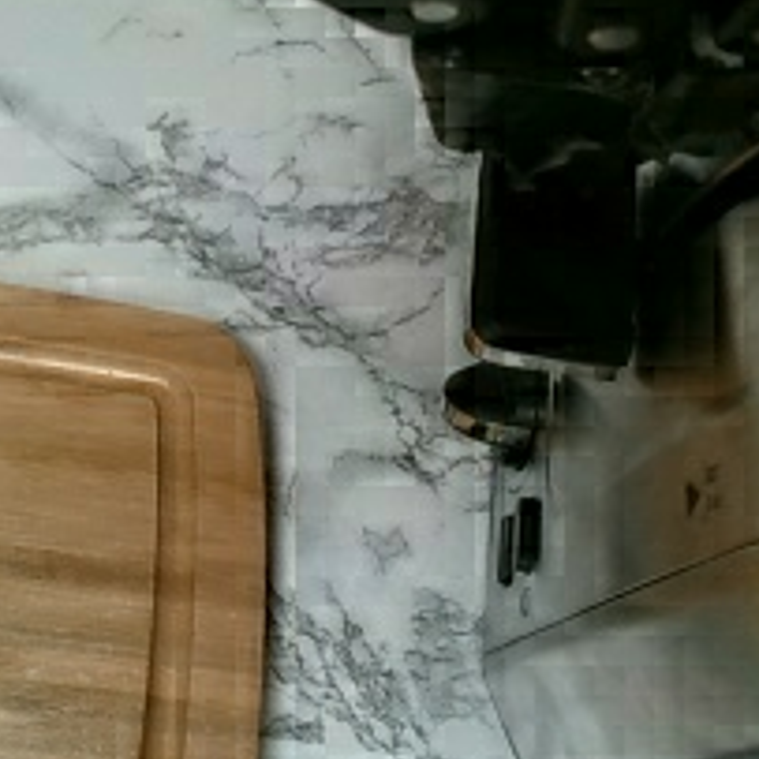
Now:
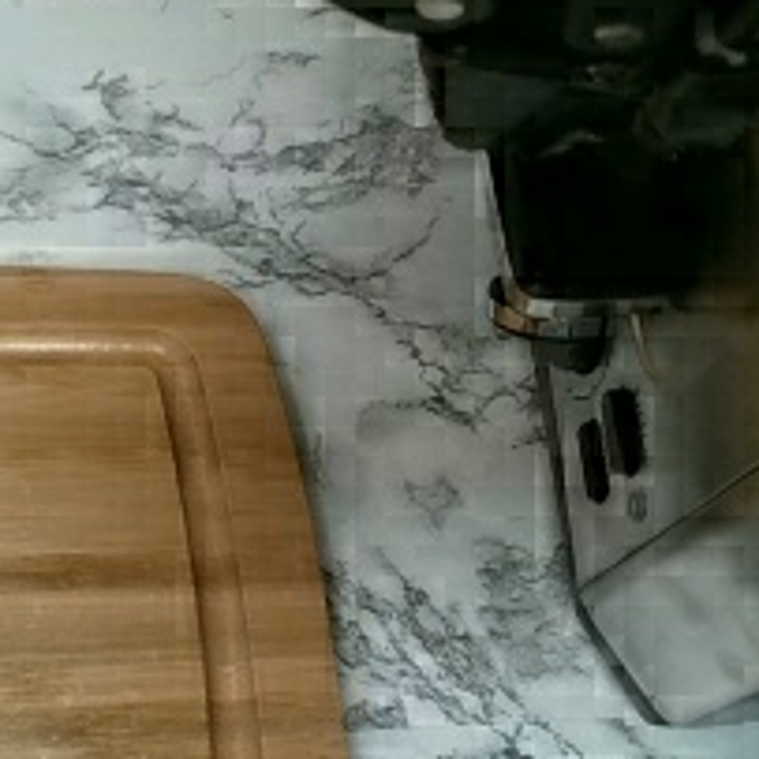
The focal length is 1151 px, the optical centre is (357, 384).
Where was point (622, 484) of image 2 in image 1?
[520, 579]
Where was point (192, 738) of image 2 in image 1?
[128, 724]
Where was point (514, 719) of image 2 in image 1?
[417, 753]
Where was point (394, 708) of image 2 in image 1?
[314, 725]
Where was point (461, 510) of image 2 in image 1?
[408, 560]
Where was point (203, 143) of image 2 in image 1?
[244, 192]
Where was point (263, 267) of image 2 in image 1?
[275, 313]
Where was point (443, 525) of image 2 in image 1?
[389, 571]
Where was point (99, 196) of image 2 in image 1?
[143, 229]
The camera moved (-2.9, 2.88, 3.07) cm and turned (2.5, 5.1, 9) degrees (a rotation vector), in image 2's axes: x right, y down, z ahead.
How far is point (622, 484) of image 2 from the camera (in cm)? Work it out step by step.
In image 1: (520, 579)
Lens distortion: small
With the camera's turn undone = (520, 579) rotated by (-2.5, -5.1, -9) degrees = (450, 609)
Parallax in x = 450 - 622 = -172 px
Pixels from centre = 450 - 357 = 93 px
Depth = (focal length * move right - pixels from centre * move ahead) / parallax = (1151 * (-2.9) - 93 * 3.07) / (-172) = (-3337.9 - 285.51) / (-172) = -3623.41 / (-172) = 21.1 cm
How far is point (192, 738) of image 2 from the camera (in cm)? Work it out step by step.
In image 1: (128, 724)
Lens distortion: small
With the camera's turn undone = (128, 724) rotated by (-2.5, -5.1, -9) degrees = (78, 828)
Parallax in x = 78 - 192 = -114 px
Pixels from centre = 78 - 357 = -279 px
Depth = (focal length * move right - pixels from centre * move ahead) / parallax = (1151 * (-2.9) - (-279) * 3.07) / (-114) = (-3337.9 - (-856.53)) / (-114) = -2481.37 / (-114) = 21.8 cm
